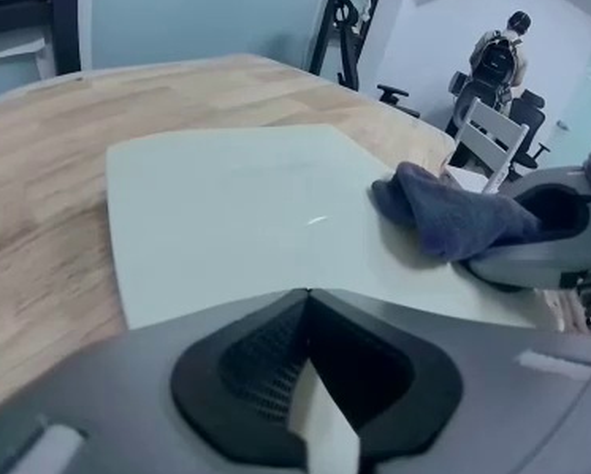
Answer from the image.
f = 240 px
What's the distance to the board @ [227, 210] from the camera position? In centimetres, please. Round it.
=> 15
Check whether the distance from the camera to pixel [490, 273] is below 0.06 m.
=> no
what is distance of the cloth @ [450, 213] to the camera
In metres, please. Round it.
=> 0.13
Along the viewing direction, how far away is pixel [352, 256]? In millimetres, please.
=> 152
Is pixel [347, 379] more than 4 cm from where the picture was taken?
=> yes
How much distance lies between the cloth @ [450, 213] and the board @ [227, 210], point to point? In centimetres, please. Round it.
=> 14
